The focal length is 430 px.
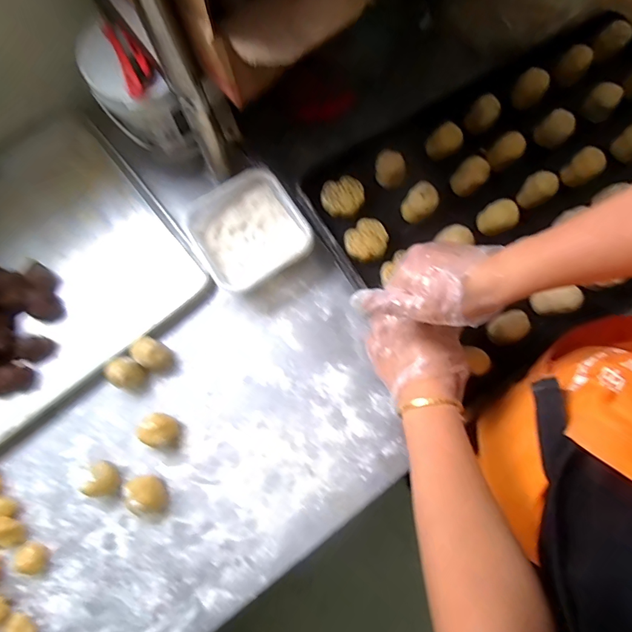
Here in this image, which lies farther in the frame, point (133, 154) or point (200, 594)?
point (133, 154)

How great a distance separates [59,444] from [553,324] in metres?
0.714

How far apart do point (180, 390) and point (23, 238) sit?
37.3 centimetres

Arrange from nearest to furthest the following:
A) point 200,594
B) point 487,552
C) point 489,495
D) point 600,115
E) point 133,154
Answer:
point 487,552, point 489,495, point 200,594, point 600,115, point 133,154

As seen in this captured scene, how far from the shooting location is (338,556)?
1.547 m

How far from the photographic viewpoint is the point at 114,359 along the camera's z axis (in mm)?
620

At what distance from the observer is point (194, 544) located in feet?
1.949

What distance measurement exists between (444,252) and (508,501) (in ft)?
0.866

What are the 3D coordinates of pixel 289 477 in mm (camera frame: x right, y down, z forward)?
(-37, 227, 607)

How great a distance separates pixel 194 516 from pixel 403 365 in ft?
1.203

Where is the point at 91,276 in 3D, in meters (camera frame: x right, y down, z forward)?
(-0.364, -0.063, 0.704)

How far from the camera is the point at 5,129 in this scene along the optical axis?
72.9 cm

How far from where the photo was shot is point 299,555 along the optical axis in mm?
590

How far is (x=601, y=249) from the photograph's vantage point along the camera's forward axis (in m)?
0.327

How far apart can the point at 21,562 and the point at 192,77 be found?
65.4 centimetres

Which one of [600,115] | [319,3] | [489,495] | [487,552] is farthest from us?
[600,115]

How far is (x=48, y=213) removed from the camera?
0.733 metres

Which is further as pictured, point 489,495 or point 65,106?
point 65,106

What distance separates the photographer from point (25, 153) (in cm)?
74.3

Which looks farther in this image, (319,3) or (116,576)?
(116,576)

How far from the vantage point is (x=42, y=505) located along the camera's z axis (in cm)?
60.6

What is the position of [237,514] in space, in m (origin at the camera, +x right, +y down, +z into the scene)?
(-0.109, 0.276, 0.603)

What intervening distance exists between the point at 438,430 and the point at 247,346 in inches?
13.40
